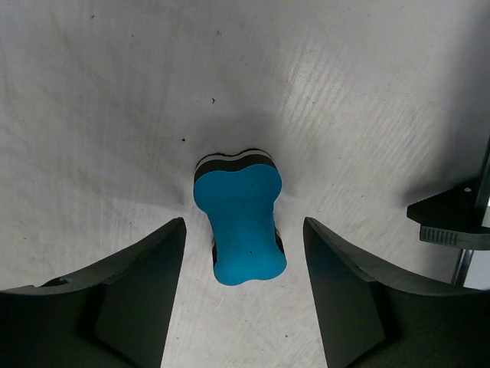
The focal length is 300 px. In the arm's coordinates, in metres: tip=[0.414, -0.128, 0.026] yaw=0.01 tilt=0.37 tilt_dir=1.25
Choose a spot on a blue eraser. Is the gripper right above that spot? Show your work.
Blue eraser: pixel (237, 188)
Spot straight below the gripper: (243, 223)
Gap right in the image: about -0.004 m
Gap up in the image: about 0.023 m
Image right, in the arm's axes = (cos(yaw), sin(yaw)) = (cos(0.01), sin(0.01)) = (1.000, 0.010)
Image up, in the arm's axes = (-sin(yaw), cos(yaw)) = (-0.010, 1.000)
Move = gap right * image right + gap up * image up = -0.004 * (1.000, 0.010) + 0.023 * (-0.010, 1.000) = (-0.004, 0.023) m
New position = tip + move = (0.414, -0.128) + (-0.004, 0.023) = (0.410, -0.105) m
Distance to move = sqrt((-0.004)^2 + 0.023^2) = 0.023 m
Lined up (within 0.02 m)? 0.023 >= 0.02, so no
